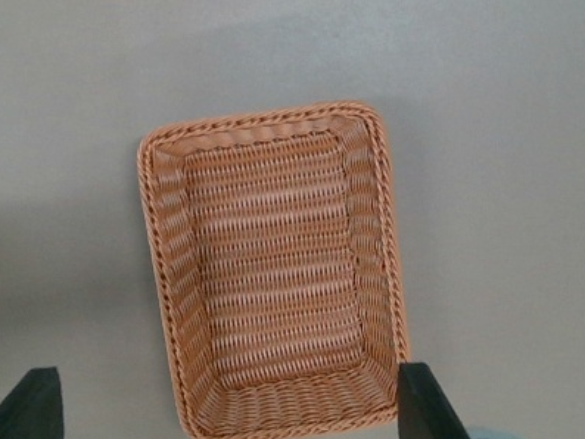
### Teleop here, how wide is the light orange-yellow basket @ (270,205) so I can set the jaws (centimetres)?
24.1

